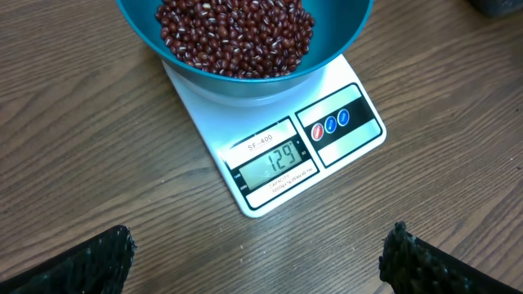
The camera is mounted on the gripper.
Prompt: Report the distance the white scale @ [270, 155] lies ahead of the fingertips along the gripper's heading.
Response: 0.128 m

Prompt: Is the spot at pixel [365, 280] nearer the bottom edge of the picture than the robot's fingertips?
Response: yes

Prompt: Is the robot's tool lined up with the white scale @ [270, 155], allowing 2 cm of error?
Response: no

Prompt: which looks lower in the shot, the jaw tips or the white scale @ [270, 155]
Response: the jaw tips

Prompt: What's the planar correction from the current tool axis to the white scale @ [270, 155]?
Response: right 0.006 m, down 0.032 m

